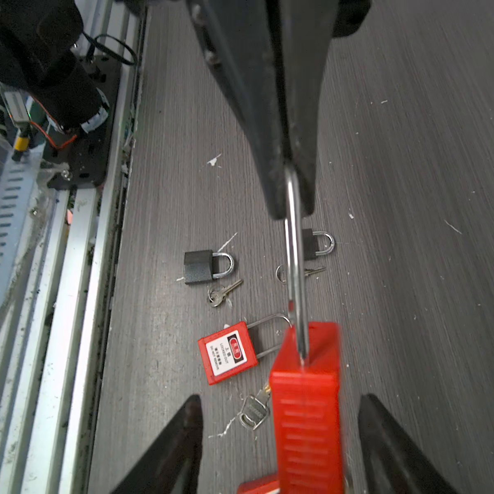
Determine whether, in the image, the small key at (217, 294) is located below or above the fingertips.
In the image, the small key at (217, 294) is above the fingertips.
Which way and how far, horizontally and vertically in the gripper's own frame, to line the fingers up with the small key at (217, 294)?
Move the gripper 6.5cm left and 7.9cm down.
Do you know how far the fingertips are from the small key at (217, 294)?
It measures 20.1cm.
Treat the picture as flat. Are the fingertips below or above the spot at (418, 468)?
In the picture, the fingertips are above the spot at (418, 468).
